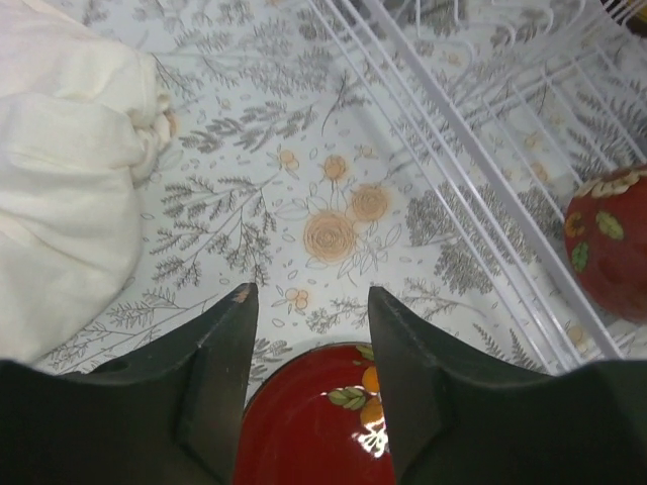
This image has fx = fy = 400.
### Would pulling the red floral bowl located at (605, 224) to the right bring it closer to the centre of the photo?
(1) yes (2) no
2

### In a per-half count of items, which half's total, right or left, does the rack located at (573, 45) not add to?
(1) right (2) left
2

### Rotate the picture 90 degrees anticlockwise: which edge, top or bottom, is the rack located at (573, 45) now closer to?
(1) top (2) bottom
1

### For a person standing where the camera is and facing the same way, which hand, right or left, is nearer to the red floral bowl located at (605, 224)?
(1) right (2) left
1

